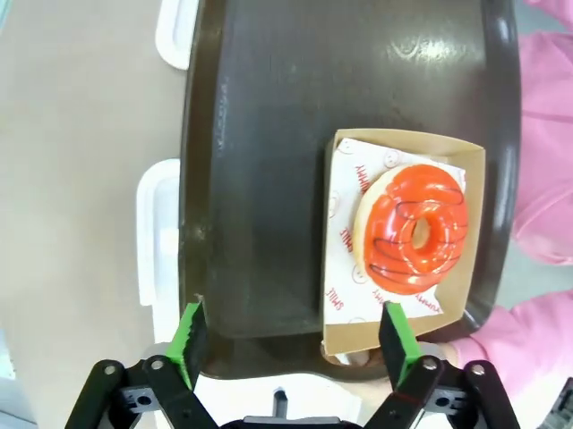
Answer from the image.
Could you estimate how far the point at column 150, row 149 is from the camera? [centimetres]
36.1
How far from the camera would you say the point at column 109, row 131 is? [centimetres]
34.2
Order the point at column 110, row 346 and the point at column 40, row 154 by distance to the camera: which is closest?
point at column 40, row 154
